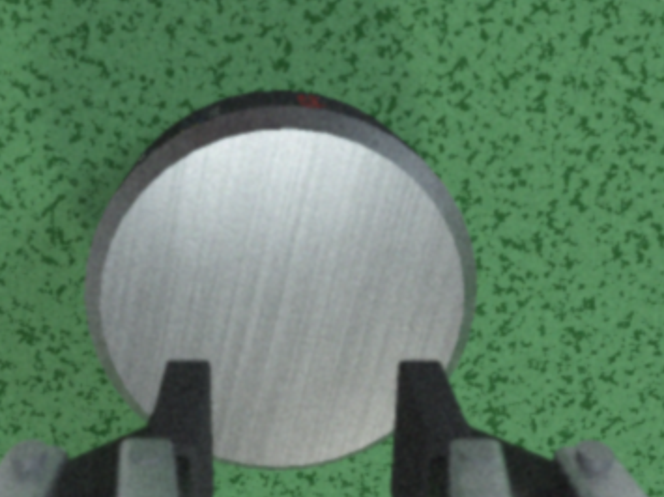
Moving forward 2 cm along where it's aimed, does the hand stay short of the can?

yes

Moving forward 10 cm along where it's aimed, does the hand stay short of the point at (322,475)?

no

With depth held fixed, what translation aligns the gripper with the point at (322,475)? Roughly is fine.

Adjust 1 cm to the right and 6 cm down.

